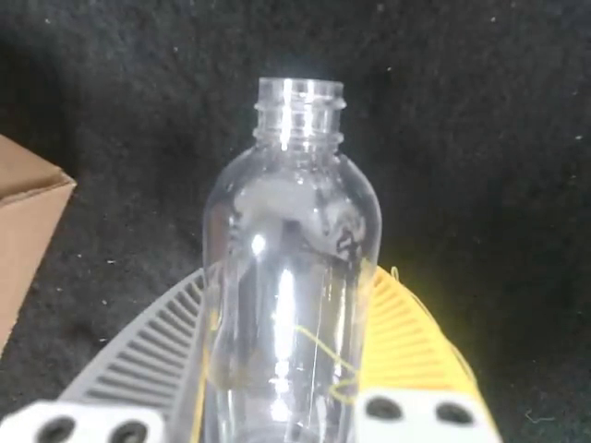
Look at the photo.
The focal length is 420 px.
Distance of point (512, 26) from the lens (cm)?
About 10.6 centimeters.
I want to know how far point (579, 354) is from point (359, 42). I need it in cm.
They're about 11.3 centimeters apart.
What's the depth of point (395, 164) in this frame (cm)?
Close to 11.7 centimeters.
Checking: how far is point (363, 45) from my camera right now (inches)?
About 4.3 inches.
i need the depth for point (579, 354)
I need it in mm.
I'd estimate 127 millimeters.
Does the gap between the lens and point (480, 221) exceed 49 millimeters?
Yes.
